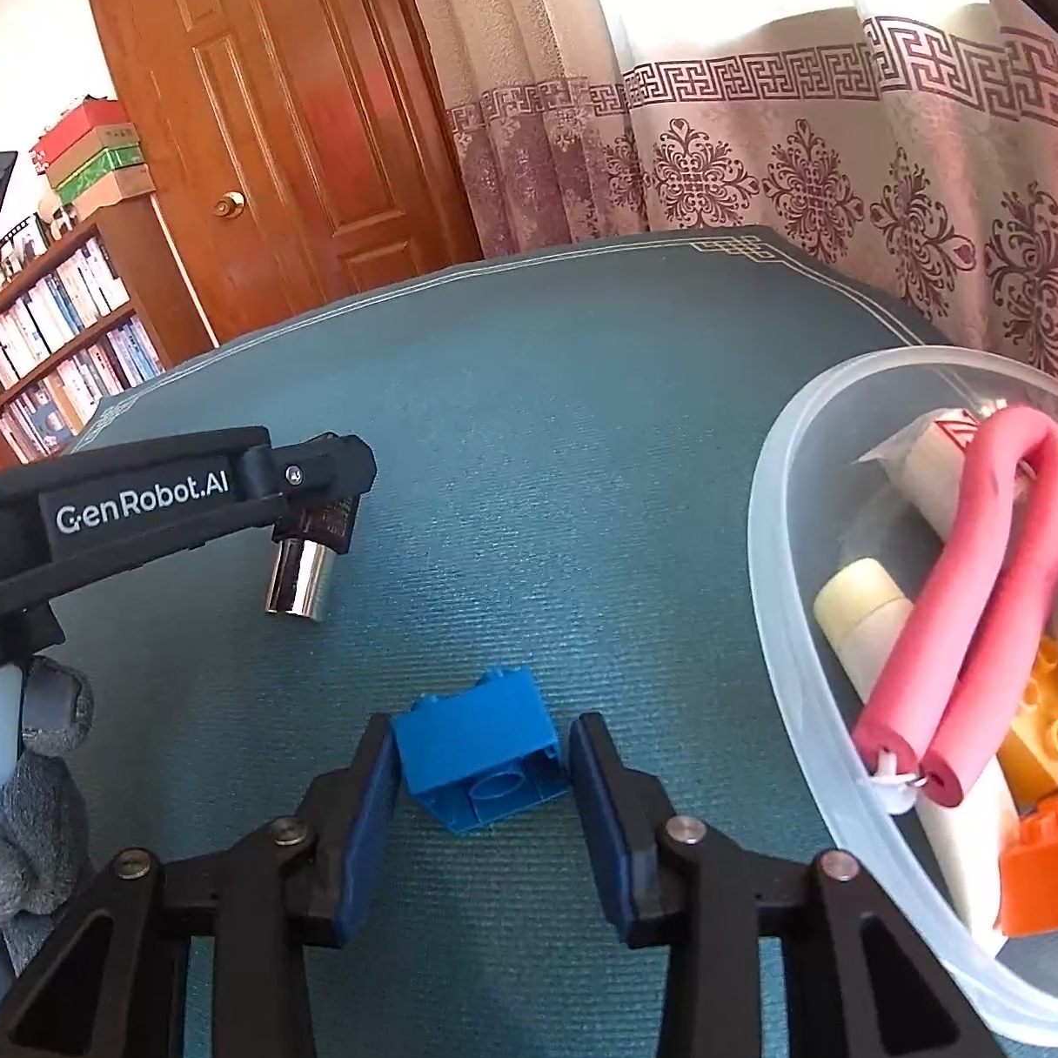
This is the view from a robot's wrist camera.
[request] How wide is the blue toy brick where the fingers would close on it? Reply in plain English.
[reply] Probably around 3.3 cm.
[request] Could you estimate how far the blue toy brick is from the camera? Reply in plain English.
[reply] About 10.5 cm.
